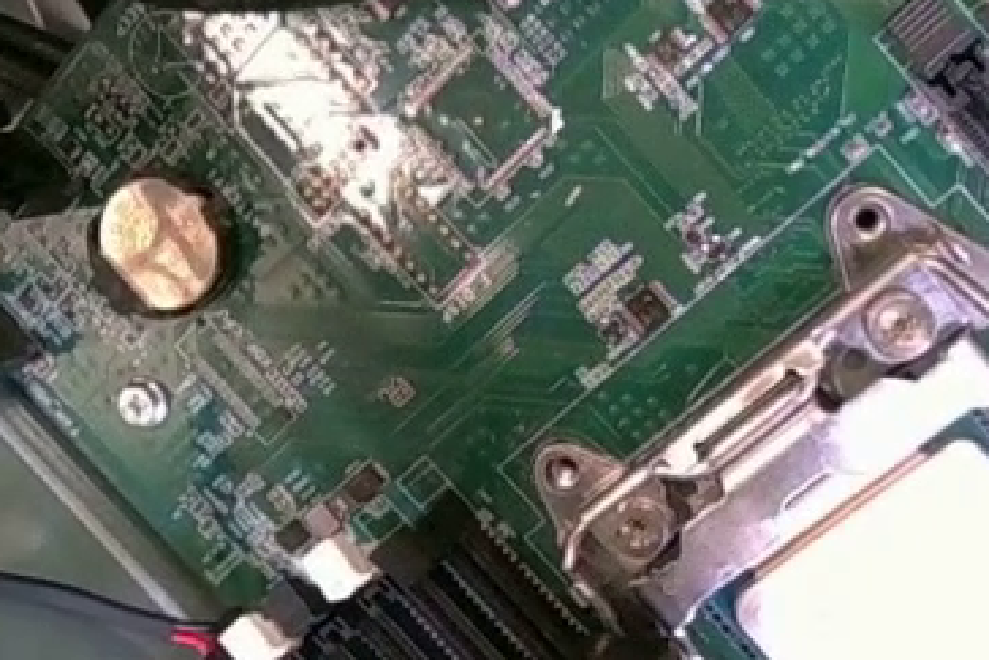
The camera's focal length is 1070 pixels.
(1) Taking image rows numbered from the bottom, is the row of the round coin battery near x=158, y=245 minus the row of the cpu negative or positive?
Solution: positive
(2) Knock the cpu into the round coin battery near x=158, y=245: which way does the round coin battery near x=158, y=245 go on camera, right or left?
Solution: left
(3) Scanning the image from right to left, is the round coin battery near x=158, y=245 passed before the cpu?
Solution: no
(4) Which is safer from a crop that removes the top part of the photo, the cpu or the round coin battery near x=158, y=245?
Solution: the cpu
